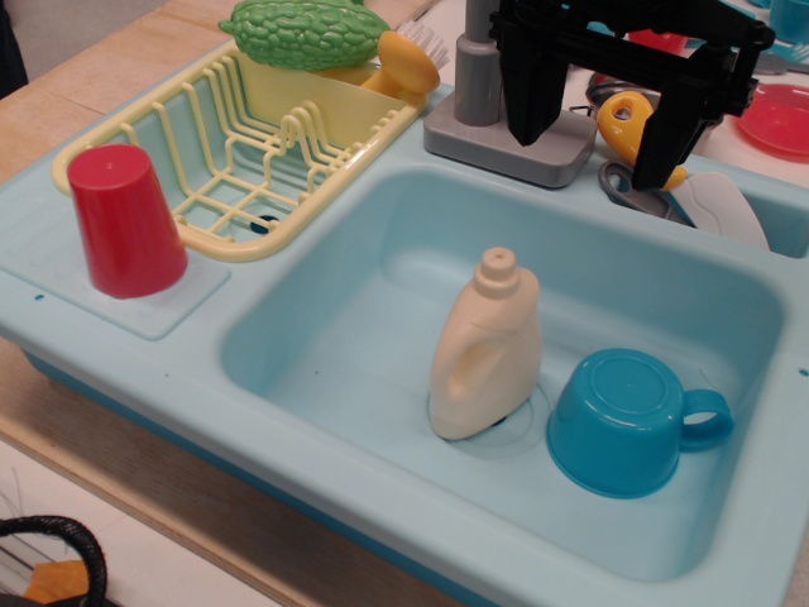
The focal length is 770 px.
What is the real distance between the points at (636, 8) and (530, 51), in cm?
4.4
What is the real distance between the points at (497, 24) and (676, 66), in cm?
7.1
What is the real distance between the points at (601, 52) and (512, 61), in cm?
3.3
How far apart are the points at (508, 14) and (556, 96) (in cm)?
4.3
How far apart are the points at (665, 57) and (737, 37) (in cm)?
3.0
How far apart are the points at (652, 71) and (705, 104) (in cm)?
2.3
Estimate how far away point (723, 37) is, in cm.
24.4
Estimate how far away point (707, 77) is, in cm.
25.4
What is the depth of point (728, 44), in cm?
24.5
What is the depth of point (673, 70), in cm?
26.5
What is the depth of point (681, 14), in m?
0.254
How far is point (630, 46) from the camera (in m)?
0.276
